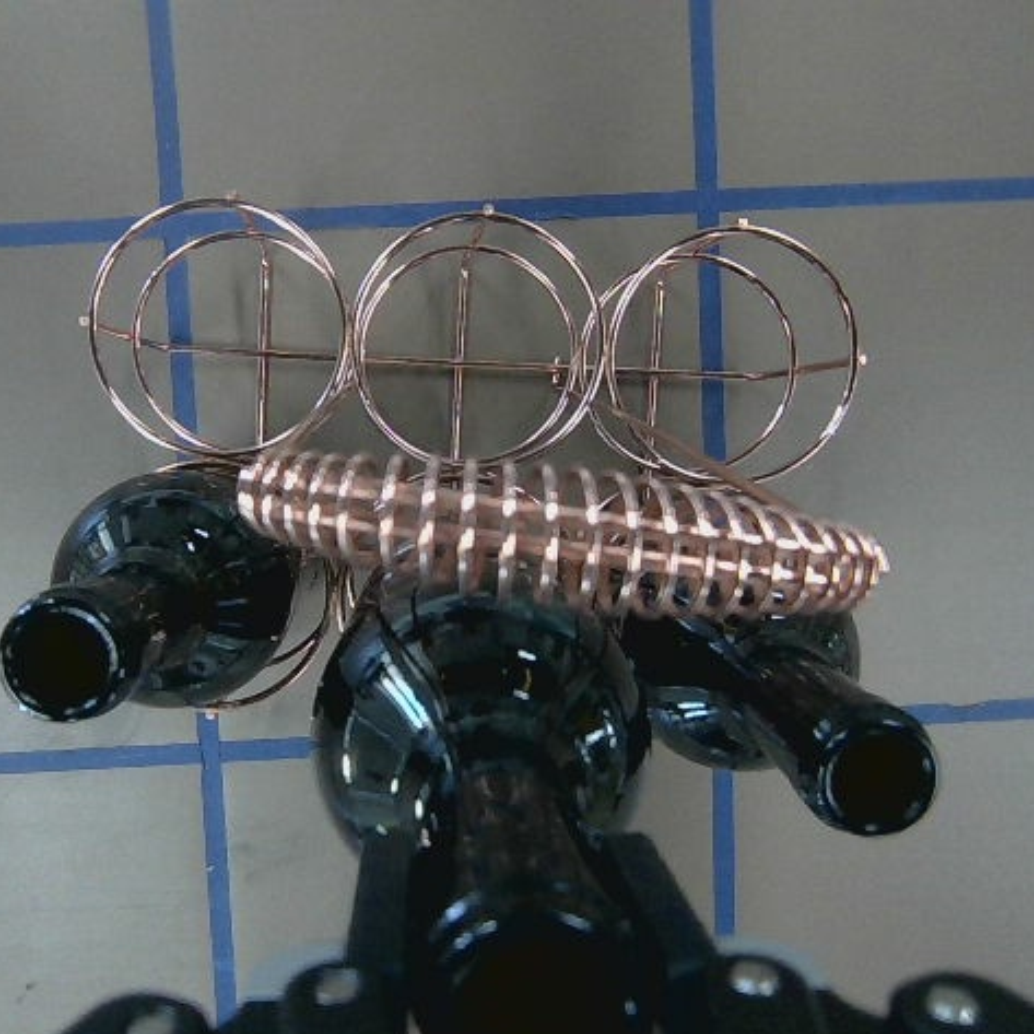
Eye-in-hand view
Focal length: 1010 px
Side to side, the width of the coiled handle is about 18 mm.
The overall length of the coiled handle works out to 94 mm.
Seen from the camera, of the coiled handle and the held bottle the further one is the held bottle.
